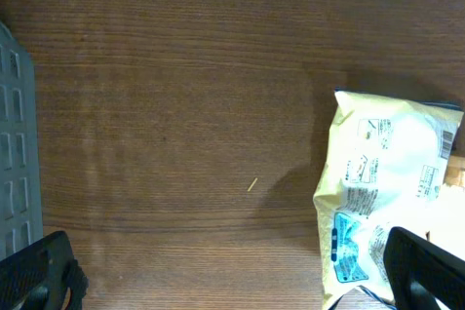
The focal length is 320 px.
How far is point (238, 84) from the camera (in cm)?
31.9
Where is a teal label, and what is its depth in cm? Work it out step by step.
Pixel: (350, 274)
Opposite edges: (341, 213), (352, 281)
Size in the image = √((352 - 341)² + (281 - 213)²) = 69 px
Actual size ≈ 5.7 cm
Distance = focal length · actual size / size in the image = 320 · 5.7 / 69 = 26.4 cm
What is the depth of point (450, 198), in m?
0.291
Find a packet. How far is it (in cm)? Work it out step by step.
Pixel: (391, 134)
Opposite edges: (360, 287), (400, 100)
Size in the image = √((400 - 360)² + (287 - 100)²) = 191 px
Actual size ≈ 16.9 cm
Distance = focal length · actual size / size in the image = 320 · 16.9 / 191 = 28.3 cm
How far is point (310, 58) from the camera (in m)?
0.322
